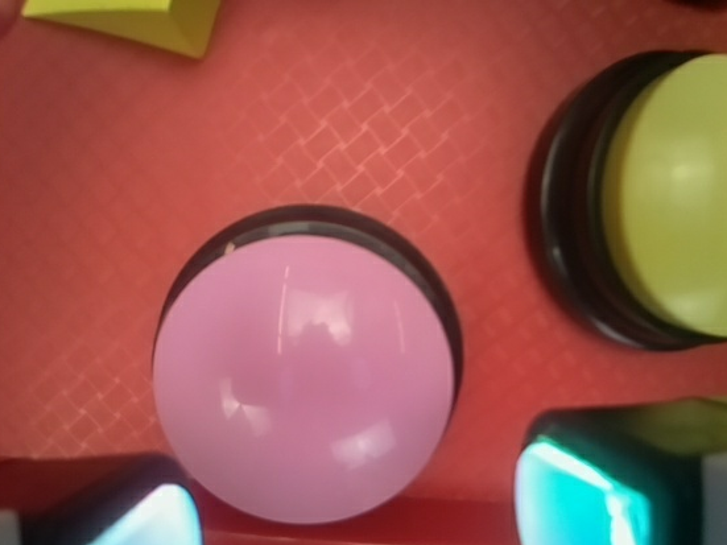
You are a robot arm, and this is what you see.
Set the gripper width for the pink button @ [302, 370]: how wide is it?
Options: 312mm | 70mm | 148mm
70mm
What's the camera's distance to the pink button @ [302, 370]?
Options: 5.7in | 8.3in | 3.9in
3.9in
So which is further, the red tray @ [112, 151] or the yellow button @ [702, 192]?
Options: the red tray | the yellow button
the red tray
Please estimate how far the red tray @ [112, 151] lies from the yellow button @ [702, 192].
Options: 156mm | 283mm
156mm
